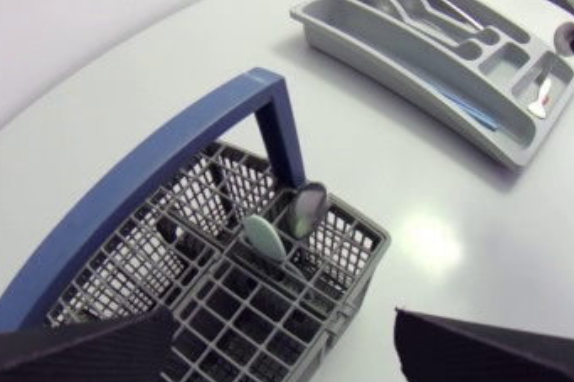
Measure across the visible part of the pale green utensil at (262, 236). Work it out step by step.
True span: about 2.9 cm
Edges: (244, 218), (283, 258)
Span in pixels = sqrt((283 - 244)^2 + (258 - 218)^2) = 56 px
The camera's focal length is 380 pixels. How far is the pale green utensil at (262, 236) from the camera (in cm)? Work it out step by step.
Depth = focal length * true span / span in pixels = 380 * 2.9 / 56 = 19.7 cm
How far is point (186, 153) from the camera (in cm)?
13.2
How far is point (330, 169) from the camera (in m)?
0.389
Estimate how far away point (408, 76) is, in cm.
38.6
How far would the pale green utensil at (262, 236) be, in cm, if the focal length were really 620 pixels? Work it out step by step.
Depth = focal length * true span / span in pixels = 620 * 2.9 / 56 = 32.1 cm
